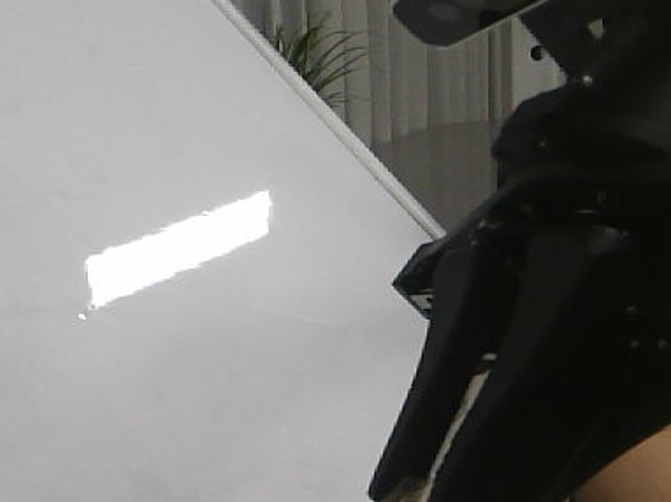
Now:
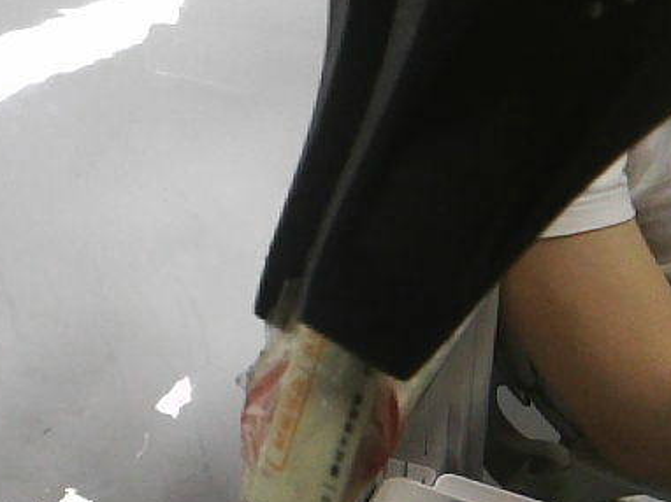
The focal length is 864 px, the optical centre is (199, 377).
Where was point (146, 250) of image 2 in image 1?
[267, 472]
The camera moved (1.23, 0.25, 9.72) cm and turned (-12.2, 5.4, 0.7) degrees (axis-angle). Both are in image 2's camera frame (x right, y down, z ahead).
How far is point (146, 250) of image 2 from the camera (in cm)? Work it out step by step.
Match in image 1: (267, 472)
Lens distortion: small
Corrected for the turn = (267, 472) rotated by (12.2, -5.4, -0.7) degrees = (185, 287)
Parallax in x = 185 - 146 = 39 px
Pixels from centre = 185 - 199 = -14 px
Depth = (focal length * move right - pixels from centre * move ahead) / parallax = (864 * 1.23 - (-14) * 9.72) / 39 = (1062.72 - (-136.08)) / 39 = 1198.8 / 39 = 30.7 cm
